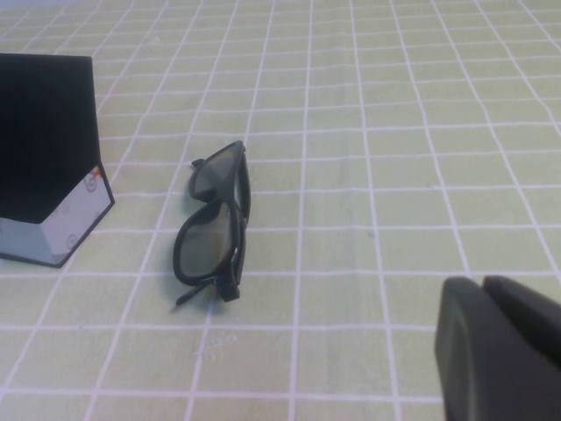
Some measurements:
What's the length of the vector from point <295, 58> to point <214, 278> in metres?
0.350
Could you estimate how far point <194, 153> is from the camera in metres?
0.441
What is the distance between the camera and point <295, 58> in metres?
0.579
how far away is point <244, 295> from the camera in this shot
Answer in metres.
0.314
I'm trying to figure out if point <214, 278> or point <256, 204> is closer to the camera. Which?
point <214, 278>
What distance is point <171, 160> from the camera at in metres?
0.434
